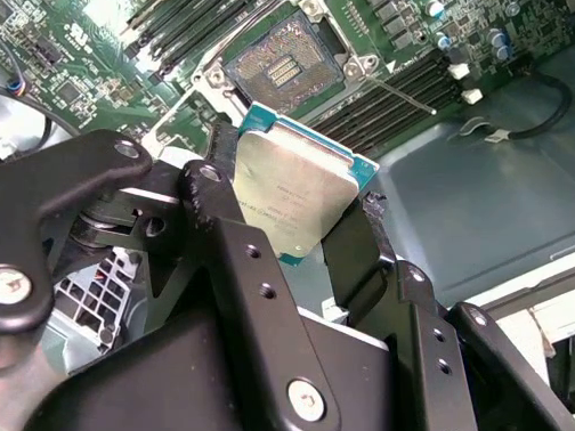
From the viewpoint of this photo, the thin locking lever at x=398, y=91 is two hundred ninety millimetres away.
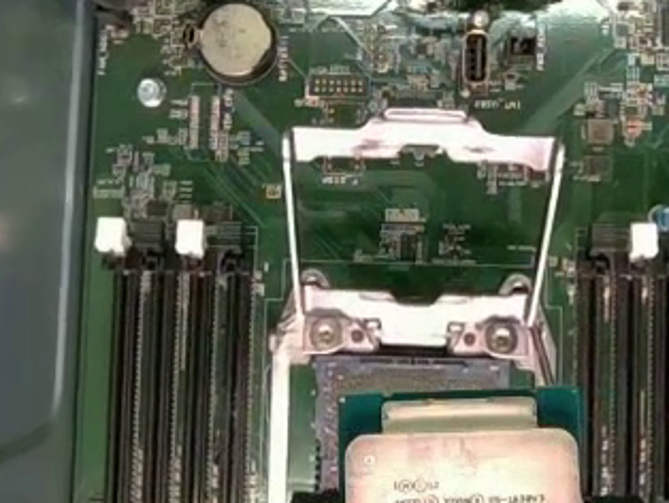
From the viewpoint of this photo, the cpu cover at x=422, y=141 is two hundred twenty-eight millimetres away.
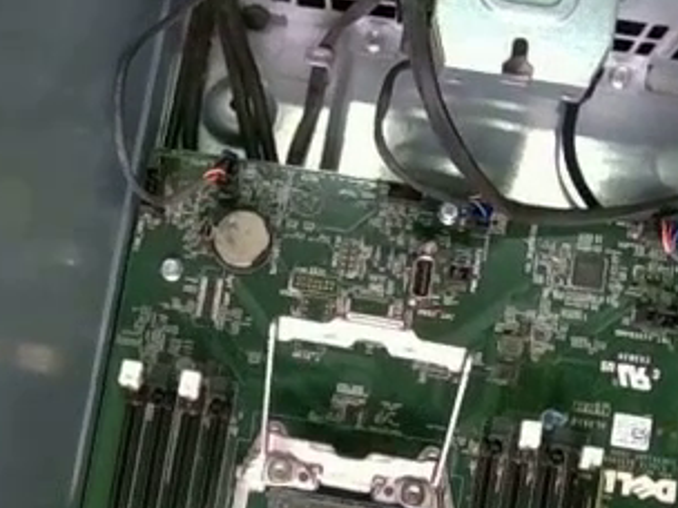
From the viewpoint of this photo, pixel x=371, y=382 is three hundred eight millimetres away.
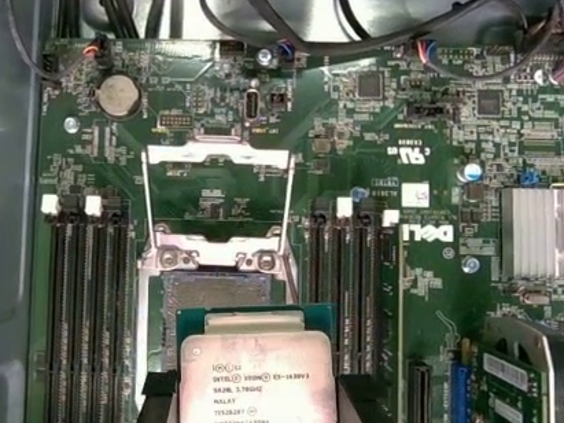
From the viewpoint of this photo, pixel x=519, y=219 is two hundred sixty-two millimetres away.
